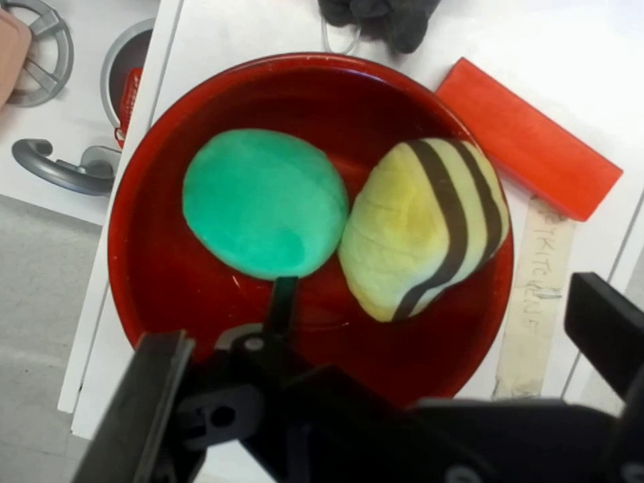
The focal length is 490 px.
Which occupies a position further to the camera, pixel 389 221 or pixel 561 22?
pixel 561 22

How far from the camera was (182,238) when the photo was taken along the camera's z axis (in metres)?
0.22

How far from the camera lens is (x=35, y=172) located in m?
0.48

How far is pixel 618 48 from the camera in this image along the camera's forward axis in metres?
0.23

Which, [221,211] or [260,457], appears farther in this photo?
[221,211]

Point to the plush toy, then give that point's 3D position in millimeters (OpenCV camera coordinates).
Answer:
[407, 228], at (29, -4, 163)

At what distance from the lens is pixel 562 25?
0.745ft

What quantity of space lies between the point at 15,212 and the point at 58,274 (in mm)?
162

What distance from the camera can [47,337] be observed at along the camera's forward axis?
3.780 ft

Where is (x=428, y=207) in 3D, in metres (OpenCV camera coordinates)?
(0.035, -0.011, 0.159)

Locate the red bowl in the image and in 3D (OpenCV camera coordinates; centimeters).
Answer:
(139, 294), at (-7.1, 2.1, 19.7)

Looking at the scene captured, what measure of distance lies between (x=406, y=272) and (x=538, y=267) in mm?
105

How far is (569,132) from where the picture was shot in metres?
0.23

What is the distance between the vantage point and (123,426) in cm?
9.0

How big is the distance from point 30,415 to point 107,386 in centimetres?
113.2

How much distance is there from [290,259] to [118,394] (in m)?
0.10

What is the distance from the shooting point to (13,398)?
118.1 centimetres

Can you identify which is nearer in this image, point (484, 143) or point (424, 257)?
point (424, 257)

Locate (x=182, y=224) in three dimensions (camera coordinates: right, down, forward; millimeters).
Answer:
(-60, -7, 215)

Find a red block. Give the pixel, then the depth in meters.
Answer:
[529,137], 0.220 meters
